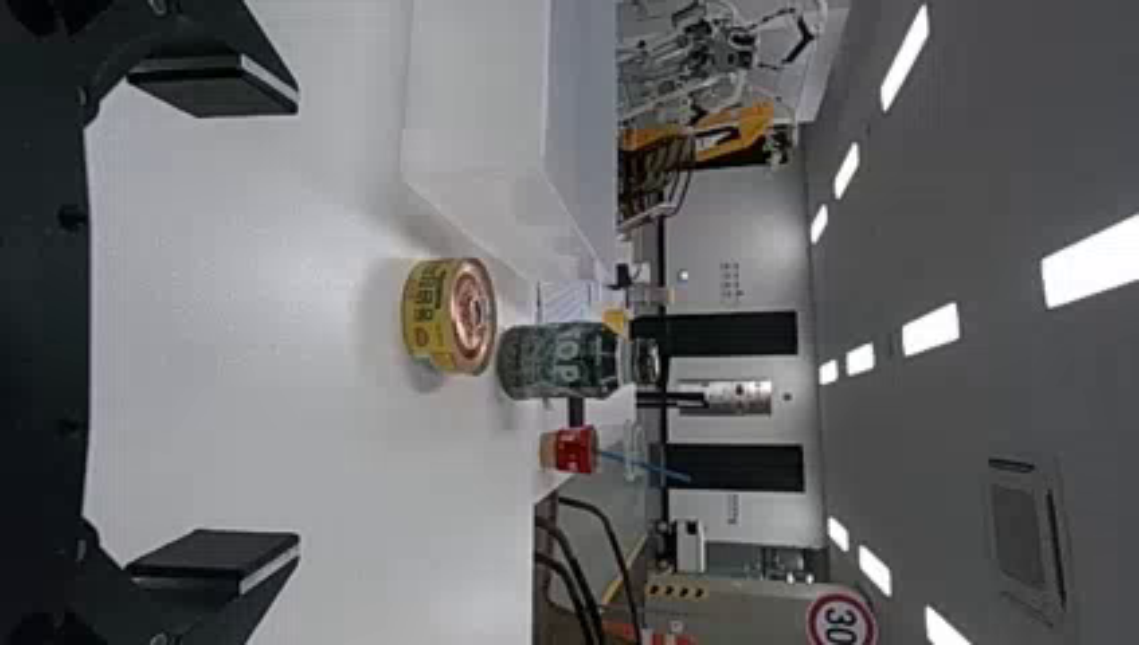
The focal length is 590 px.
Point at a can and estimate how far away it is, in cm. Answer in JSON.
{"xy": [449, 288], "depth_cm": 34.0}
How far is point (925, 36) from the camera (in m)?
4.825
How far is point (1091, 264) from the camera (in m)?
2.749
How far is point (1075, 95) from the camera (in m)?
2.983
